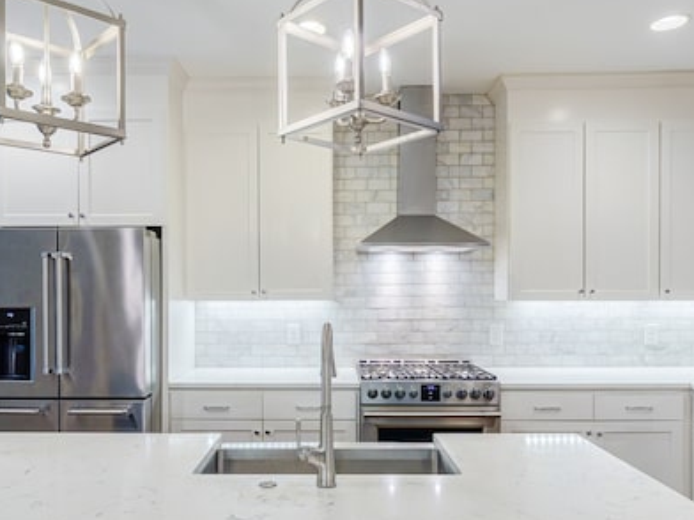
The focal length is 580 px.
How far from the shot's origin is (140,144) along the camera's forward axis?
124 inches

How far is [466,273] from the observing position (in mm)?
3809

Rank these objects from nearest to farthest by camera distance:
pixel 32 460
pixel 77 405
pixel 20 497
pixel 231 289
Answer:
pixel 20 497, pixel 32 460, pixel 77 405, pixel 231 289

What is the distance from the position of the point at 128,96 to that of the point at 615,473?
285 centimetres

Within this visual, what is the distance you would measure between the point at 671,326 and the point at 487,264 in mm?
1228

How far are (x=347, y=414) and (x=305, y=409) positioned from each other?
0.23 meters

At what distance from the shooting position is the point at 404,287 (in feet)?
12.4

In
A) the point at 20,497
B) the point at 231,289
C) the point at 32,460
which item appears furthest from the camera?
the point at 231,289

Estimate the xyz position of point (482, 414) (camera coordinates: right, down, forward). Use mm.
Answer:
(715, 825, 3053)

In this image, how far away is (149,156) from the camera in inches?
124

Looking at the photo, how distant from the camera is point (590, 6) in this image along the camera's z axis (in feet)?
8.89

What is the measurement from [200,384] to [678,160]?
3032 millimetres

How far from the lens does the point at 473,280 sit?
12.5 feet

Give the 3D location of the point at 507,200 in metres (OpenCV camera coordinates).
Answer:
(0.96, -0.35, 3.55)

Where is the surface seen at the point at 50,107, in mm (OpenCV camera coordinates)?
(-690, -354, 1340)

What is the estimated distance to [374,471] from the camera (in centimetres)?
187

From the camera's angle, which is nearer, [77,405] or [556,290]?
[77,405]

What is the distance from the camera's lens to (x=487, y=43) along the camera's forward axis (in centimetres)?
309

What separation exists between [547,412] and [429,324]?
0.93 meters

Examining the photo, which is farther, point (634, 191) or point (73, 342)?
point (634, 191)

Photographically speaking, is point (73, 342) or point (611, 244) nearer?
point (73, 342)

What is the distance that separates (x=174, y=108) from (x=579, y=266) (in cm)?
252

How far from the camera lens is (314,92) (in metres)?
3.51
